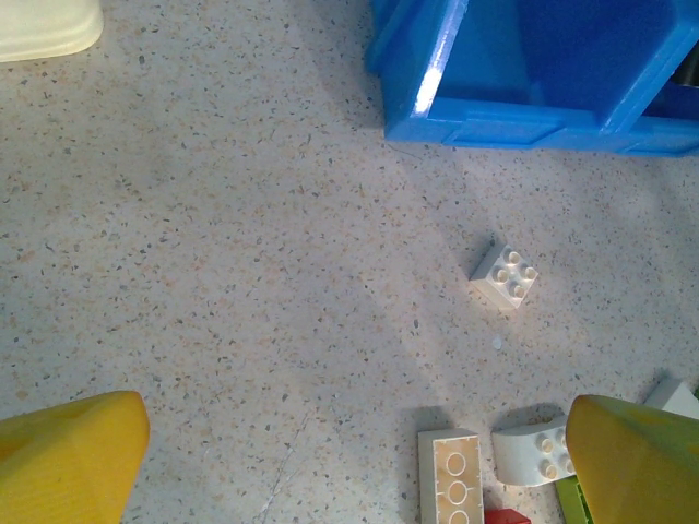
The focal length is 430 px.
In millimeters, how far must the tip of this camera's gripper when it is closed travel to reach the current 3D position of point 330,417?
170

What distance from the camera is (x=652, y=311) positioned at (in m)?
0.344

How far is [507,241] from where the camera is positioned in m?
0.311

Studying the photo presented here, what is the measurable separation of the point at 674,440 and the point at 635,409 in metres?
0.012

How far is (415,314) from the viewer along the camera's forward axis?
0.279 metres

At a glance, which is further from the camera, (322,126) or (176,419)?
(322,126)

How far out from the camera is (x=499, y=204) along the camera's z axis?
1.029ft

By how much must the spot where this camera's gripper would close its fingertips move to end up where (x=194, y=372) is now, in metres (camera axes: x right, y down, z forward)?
(-0.086, 0.027, 0.140)

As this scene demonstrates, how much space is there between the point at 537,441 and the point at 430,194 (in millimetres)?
176

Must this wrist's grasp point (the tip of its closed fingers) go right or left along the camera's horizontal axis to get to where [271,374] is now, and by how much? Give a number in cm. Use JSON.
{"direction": "left", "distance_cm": 4.6}

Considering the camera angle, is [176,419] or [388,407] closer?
[176,419]

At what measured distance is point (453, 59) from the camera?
31.6 cm

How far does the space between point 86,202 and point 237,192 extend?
8.1 cm

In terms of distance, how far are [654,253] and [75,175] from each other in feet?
1.403

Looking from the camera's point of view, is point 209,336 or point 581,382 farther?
point 581,382

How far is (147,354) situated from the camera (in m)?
0.228

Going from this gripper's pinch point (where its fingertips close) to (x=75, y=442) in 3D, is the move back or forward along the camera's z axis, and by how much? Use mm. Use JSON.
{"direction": "back", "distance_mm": 22}

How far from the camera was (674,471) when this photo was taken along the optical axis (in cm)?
6.3

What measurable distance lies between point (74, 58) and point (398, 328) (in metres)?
0.248

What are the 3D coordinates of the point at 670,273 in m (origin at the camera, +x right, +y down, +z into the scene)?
(0.272, 0.010, 0.357)

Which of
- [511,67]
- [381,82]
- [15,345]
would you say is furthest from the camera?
[511,67]

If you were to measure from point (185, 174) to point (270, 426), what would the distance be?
0.154 metres

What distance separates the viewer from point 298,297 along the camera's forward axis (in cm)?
25.7

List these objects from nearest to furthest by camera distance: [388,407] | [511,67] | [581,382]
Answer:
[388,407] → [581,382] → [511,67]

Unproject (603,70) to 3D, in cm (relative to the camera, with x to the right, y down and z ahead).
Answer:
(16.6, -12.5, 27.5)

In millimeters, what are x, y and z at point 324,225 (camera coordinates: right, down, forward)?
(-15, -23, 270)

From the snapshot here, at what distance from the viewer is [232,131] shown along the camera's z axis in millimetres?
260
